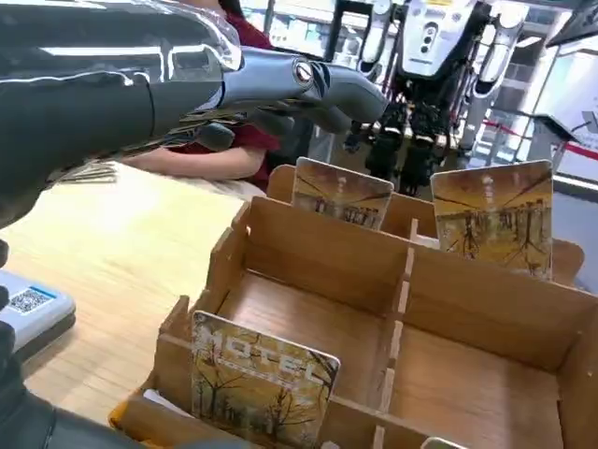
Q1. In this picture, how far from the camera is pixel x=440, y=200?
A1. 21.8cm.

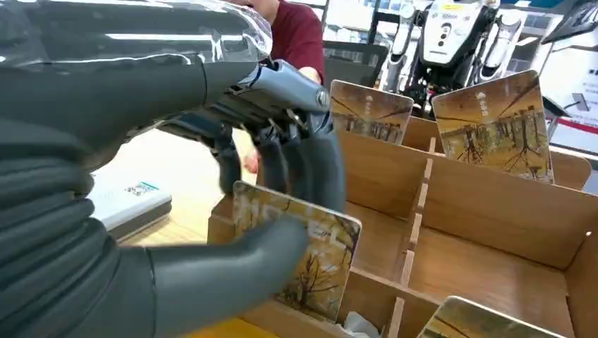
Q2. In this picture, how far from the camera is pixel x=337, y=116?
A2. 22.3cm.

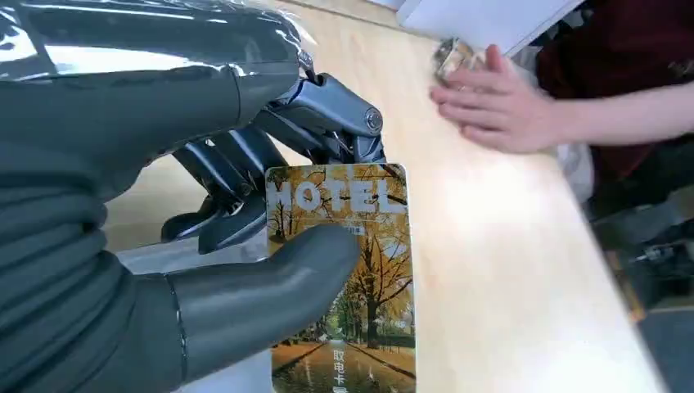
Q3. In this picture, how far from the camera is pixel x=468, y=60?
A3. 42.8cm.

